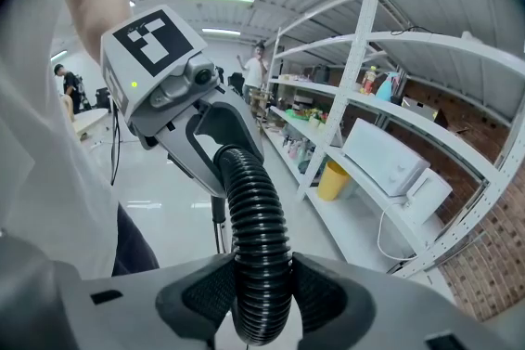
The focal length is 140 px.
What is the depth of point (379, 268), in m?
0.714
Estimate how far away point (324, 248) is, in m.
0.993
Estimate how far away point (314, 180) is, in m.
1.295
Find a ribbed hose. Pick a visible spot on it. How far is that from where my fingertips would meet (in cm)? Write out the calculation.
Where the fingertips would meet: at (255, 253), depth ≈ 10.7 cm
Ribbed hose: at (260, 262), depth ≈ 9.4 cm
Ahead = object depth - fingertip depth = 9.4 - 10.7 = -1.3 cm
Right of the fingertips ≈ 0.4 cm
Down from the fingertips ≈ 0.1 cm
Total distance = √(ahead² + right² + down²) = √((-1.3)² + 0.4² + 0.1²) = 1.4 cm
